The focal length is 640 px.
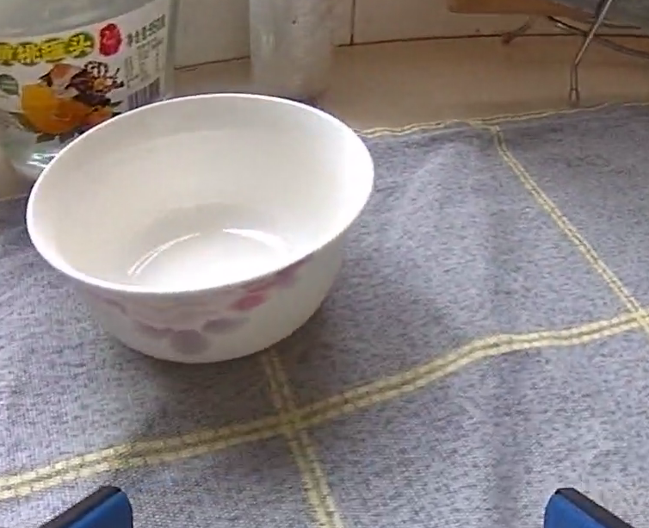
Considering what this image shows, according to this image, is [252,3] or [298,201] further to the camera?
[252,3]

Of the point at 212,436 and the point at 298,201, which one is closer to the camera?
the point at 212,436

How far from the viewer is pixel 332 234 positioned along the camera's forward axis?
176 mm

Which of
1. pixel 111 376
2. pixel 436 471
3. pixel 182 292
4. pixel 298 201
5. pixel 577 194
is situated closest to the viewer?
pixel 182 292

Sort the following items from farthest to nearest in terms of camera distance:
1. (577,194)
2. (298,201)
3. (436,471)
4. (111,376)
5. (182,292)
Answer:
(577,194) → (298,201) → (111,376) → (436,471) → (182,292)

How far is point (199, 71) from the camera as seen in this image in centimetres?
38.8

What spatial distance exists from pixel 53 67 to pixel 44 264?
0.280 feet

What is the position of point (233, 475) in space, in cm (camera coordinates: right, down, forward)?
(-2.7, 6.2, 18.1)

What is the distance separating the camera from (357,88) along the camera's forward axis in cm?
37.4

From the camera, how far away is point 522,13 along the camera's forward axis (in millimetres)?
345

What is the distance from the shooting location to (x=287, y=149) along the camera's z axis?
23.9 centimetres

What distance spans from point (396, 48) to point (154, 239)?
9.99 inches

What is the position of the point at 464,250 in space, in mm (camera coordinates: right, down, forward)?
(55, -6, 250)

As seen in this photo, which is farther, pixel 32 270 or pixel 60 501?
pixel 32 270

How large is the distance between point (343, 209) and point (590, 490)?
0.12m

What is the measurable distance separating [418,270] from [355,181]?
5.3 centimetres

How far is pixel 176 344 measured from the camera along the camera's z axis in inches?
7.23

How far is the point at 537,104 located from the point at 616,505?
0.865ft

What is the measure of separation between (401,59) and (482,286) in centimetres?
22.7

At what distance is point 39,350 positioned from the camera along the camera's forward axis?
214mm

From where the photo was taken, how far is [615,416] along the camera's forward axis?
0.20 metres

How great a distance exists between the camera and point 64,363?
21.1 centimetres

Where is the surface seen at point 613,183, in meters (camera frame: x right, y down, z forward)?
(0.148, -0.044, 0.307)
